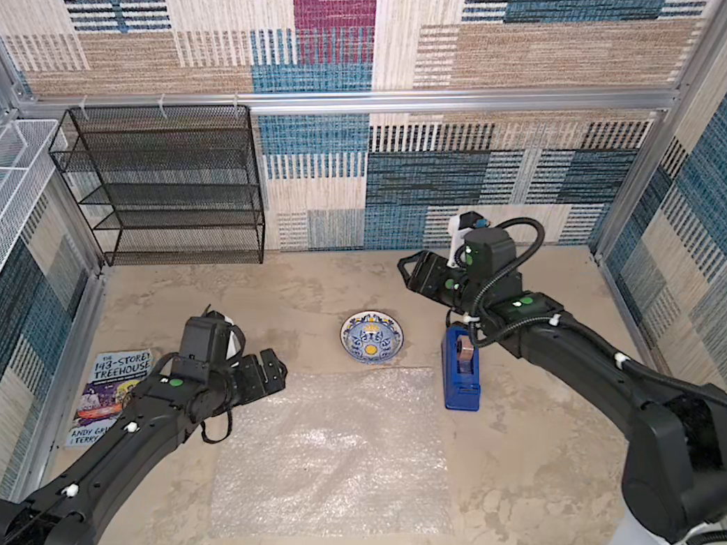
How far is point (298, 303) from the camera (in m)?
1.140
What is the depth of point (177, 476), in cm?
90.3
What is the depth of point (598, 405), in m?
0.558
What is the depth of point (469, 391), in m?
0.947
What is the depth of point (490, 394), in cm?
99.7
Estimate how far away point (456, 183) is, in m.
1.135
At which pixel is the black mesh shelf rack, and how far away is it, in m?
(162, 185), 1.134 m
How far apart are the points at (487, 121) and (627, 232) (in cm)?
43.3
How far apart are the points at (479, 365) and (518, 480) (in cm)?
21.1
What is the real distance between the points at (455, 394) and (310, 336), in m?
0.312
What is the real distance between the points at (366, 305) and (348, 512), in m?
0.442
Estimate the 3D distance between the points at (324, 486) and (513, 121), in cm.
76.7
